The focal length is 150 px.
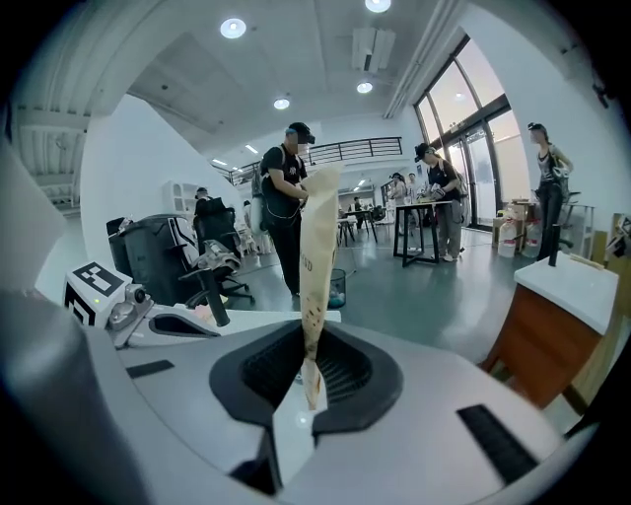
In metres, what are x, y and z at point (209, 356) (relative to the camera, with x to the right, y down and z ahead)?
(-0.052, 0.053, 0.056)

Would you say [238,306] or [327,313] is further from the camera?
[238,306]

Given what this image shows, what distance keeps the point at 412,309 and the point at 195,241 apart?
2.303 meters

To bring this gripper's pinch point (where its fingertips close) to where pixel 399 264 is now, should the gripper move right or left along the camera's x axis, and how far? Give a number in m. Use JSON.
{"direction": "right", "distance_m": 1.099}

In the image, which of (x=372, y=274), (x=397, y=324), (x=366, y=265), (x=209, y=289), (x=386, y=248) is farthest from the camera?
(x=386, y=248)

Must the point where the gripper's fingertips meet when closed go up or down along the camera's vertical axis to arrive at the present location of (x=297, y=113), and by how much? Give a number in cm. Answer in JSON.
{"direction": "up", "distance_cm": 513.9}

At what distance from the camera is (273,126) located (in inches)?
189.05

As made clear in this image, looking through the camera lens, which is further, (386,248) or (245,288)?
(386,248)

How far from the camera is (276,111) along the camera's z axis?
4.342 m

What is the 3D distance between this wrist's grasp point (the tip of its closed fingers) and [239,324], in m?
0.386

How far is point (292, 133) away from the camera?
1.067m

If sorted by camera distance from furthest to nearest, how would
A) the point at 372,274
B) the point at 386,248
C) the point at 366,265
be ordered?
the point at 386,248 → the point at 366,265 → the point at 372,274

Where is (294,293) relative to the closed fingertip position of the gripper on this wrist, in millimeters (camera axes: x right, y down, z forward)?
(-196, 400, 1385)

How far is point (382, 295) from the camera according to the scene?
1.216m

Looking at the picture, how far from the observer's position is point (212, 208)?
1.423 meters

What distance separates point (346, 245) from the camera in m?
3.109

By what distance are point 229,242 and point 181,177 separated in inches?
87.64

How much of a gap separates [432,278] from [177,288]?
254.0cm

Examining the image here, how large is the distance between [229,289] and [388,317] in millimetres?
1522

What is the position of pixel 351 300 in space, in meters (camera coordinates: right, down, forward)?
(0.325, 0.442, 1.236)

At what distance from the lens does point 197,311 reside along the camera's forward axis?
443 millimetres

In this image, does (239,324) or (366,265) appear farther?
(366,265)

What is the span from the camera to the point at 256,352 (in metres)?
0.064

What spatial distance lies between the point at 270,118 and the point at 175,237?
593.6 cm

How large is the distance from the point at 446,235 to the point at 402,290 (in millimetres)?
1224

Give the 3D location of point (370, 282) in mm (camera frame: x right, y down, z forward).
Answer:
(585, 345, 1479)

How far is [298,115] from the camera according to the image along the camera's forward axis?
4.499 m
